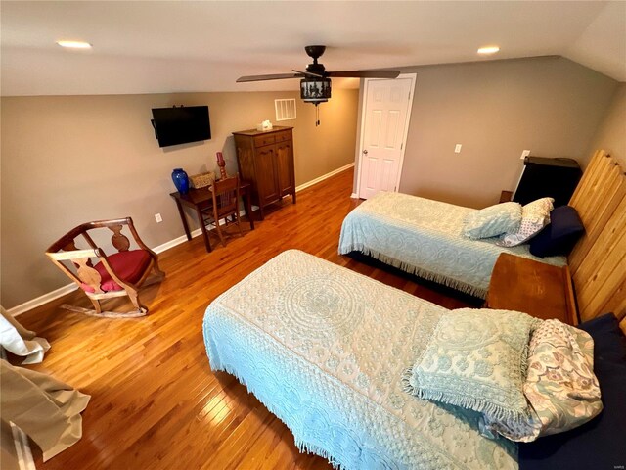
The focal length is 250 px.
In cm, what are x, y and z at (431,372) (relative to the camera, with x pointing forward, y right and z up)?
(105, 49, -57)

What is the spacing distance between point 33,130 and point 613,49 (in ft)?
13.9

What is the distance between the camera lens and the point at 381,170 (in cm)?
421

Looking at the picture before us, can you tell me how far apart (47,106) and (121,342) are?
210 cm

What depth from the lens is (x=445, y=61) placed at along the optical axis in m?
2.85

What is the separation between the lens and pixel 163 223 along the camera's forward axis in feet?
10.6

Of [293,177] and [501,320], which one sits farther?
[293,177]

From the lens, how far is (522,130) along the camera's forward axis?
2.98m

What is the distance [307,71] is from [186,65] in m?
1.37

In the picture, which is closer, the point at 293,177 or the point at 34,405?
the point at 34,405

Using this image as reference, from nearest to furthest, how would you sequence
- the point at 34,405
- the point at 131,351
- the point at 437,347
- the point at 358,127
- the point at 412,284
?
the point at 437,347, the point at 34,405, the point at 131,351, the point at 412,284, the point at 358,127

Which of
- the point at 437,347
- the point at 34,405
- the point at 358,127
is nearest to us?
the point at 437,347

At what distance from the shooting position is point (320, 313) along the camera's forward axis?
1.52m

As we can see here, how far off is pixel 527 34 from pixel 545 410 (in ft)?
6.66

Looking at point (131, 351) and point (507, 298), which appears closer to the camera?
point (507, 298)

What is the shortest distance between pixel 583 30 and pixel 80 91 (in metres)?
3.72

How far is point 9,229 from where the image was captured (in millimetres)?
2186

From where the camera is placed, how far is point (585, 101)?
2604 mm

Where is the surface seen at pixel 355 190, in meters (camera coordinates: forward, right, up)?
(4.64, 0.78, 0.81)

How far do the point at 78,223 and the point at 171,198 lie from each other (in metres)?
0.95

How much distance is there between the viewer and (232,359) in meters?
1.62

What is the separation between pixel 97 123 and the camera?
2461 millimetres

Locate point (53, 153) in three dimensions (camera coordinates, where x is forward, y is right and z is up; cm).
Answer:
(228, -233, 73)
